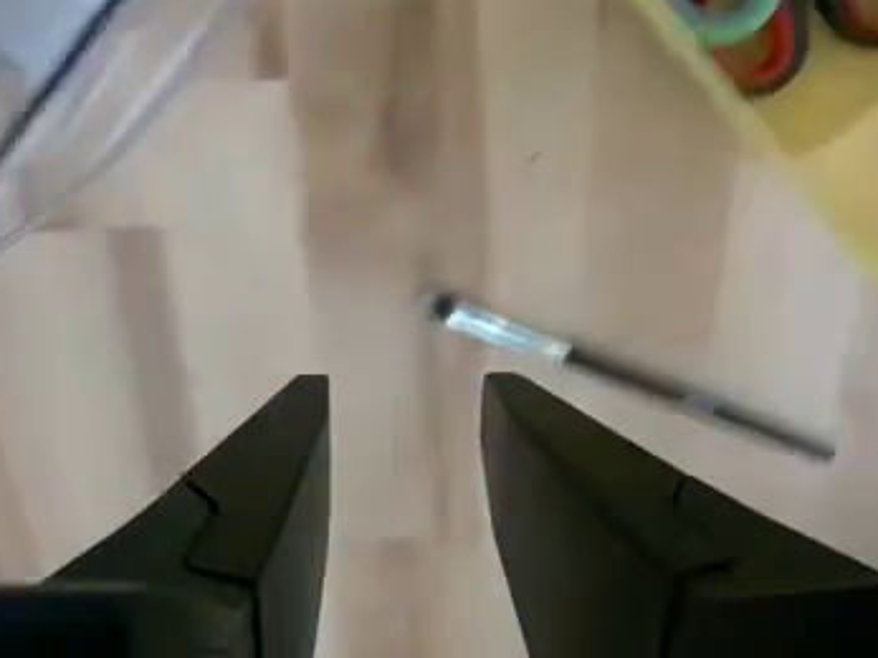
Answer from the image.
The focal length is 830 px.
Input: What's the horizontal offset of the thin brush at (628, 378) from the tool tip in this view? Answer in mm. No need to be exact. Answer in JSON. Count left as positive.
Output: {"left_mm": -84}
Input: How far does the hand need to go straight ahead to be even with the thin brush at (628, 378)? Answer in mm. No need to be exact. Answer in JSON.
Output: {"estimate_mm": 152}
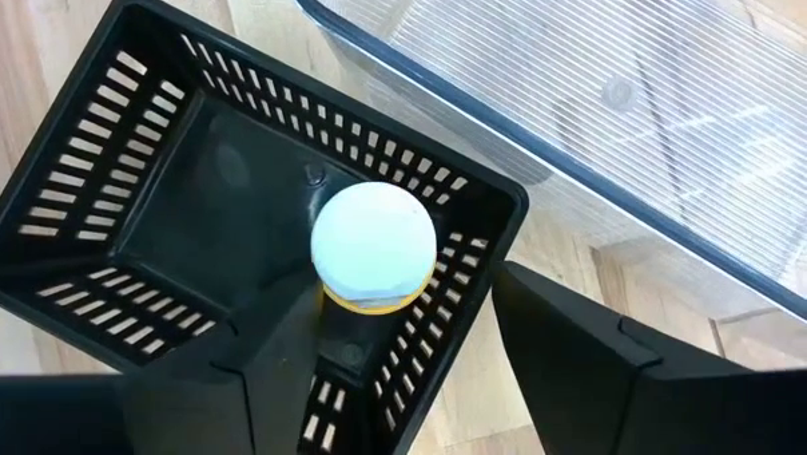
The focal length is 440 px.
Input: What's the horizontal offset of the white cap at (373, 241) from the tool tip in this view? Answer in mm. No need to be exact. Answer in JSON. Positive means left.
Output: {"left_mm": 12}
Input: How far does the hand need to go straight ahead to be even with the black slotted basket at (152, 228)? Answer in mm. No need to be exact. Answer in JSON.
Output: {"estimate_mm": 82}
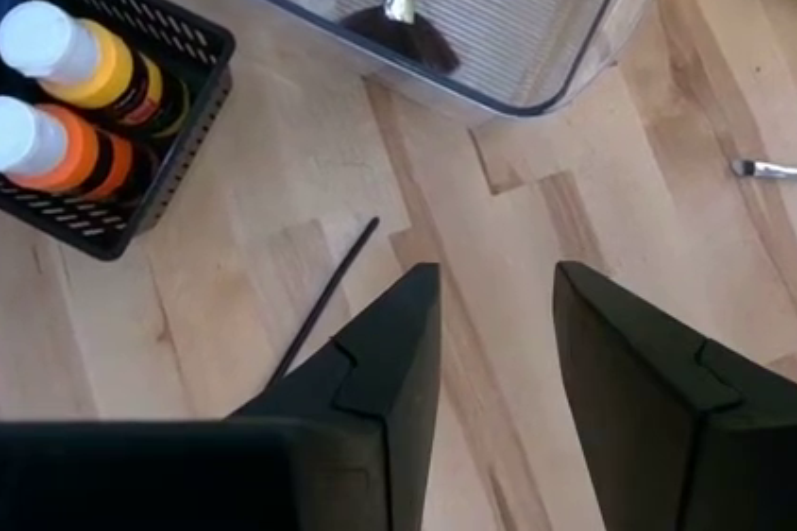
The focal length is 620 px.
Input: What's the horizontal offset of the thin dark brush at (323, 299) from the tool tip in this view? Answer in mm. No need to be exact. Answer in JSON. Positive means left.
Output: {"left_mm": 76}
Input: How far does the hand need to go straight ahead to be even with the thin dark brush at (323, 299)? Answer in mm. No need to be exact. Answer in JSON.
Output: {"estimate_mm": 176}
